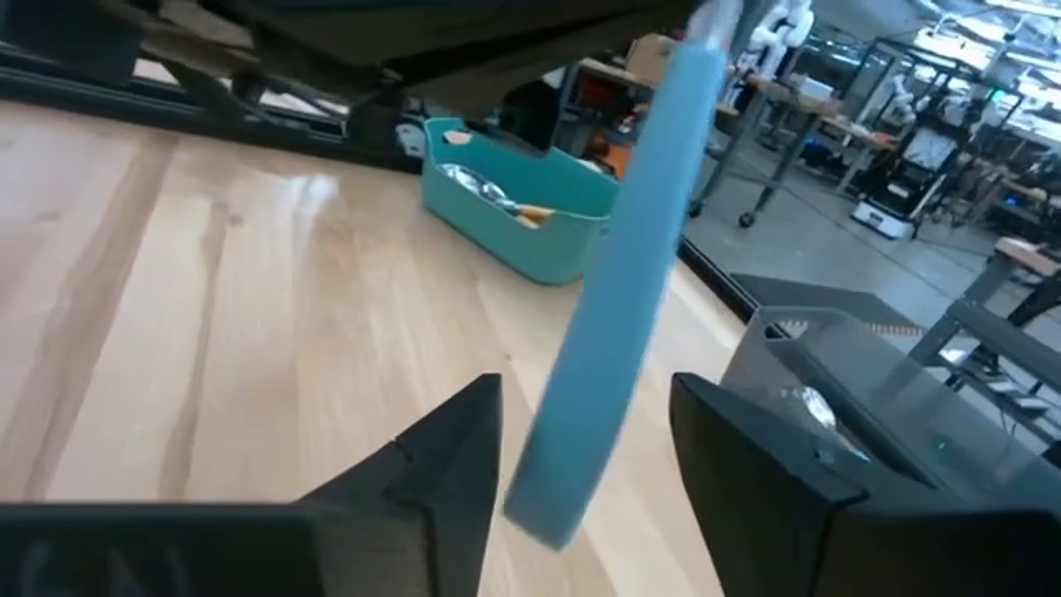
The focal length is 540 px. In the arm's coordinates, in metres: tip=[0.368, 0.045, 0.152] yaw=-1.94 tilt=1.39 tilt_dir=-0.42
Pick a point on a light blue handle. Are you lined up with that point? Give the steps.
Light blue handle: at (622, 264)
Where the gripper would land if it went straight down: (586, 391)
Error right in the picture ≈ -0.003 m
Error up in the picture ≈ 0.002 m
Picture right, in the arm's axes = (cos(yaw), sin(yaw)) = (cos(-1.94), sin(-1.94)) = (-0.361, -0.933)
Picture up, in the arm's axes = (-sin(yaw), cos(yaw)) = (0.933, -0.361)
Move = error right × picture right + error up × picture up = -0.003 × (-0.361, -0.933) + 0.002 × (0.933, -0.361) = (0.003, 0.002) m
Target = tip + move = (0.368, 0.045) + (0.003, 0.002) = (0.371, 0.047) m
Distance to move = √(0.003² + 0.002²) = 0.004 m
Lined up (within 0.02 m)? 0.004 < 0.02, so yes
